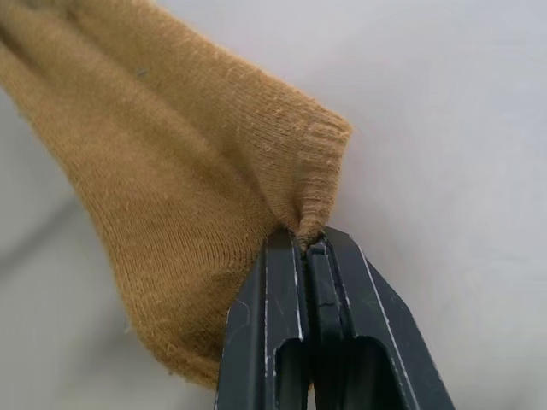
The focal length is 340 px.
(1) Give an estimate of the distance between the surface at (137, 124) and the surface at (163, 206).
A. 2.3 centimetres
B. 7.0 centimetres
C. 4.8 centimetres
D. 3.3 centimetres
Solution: D
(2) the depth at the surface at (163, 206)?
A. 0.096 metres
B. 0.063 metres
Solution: A
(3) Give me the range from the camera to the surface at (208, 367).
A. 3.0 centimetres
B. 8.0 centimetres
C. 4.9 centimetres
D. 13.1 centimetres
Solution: B
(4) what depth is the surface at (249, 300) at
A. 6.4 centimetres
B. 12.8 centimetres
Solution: A
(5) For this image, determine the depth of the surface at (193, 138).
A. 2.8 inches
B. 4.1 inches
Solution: B
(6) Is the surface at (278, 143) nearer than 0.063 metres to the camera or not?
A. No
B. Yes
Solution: A
